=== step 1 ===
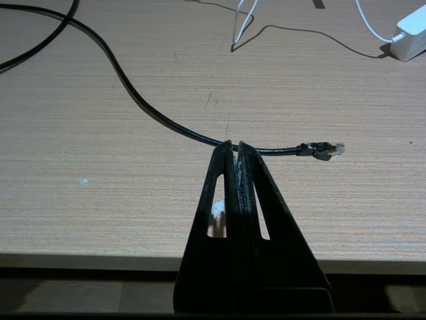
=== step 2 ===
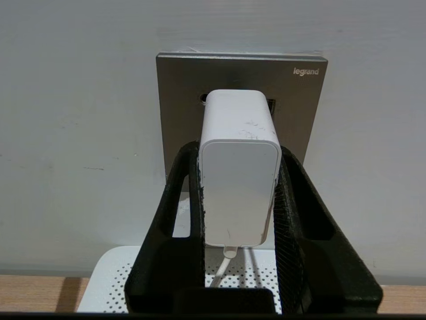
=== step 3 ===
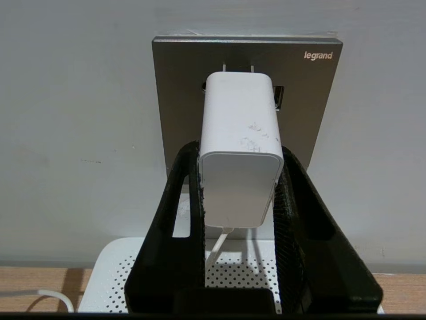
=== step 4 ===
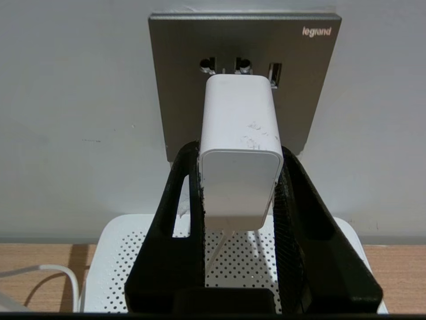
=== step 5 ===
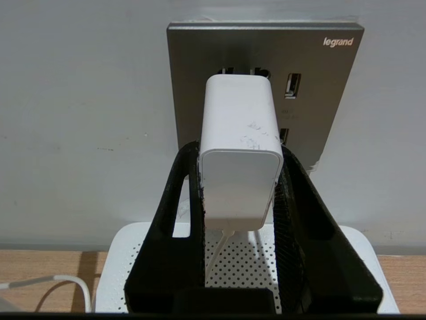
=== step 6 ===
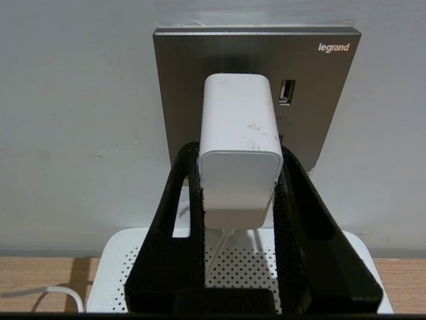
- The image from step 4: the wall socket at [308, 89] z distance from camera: 5.9 inches
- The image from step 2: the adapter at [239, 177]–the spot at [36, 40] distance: 5.0 inches
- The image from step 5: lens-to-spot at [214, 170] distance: 4.3 inches
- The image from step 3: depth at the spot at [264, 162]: 4.0 inches
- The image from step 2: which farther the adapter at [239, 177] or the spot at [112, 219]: the spot at [112, 219]
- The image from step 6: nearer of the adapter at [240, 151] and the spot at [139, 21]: the adapter at [240, 151]
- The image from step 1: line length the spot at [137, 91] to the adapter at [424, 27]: 12.7 inches
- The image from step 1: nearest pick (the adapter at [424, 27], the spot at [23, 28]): the adapter at [424, 27]
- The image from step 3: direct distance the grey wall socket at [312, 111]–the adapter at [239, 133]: 2.4 inches
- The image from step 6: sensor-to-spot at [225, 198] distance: 4.6 inches
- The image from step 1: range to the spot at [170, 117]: 11.8 inches
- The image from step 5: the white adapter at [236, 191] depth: 4.6 inches
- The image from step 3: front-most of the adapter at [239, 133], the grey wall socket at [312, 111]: the adapter
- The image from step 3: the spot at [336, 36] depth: 5.3 inches
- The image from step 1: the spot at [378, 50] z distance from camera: 14.2 inches
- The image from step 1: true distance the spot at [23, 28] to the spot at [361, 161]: 17.7 inches
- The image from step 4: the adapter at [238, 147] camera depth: 4.0 inches
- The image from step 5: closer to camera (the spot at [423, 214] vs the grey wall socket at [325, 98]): the grey wall socket at [325, 98]
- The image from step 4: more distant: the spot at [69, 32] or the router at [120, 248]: the router at [120, 248]
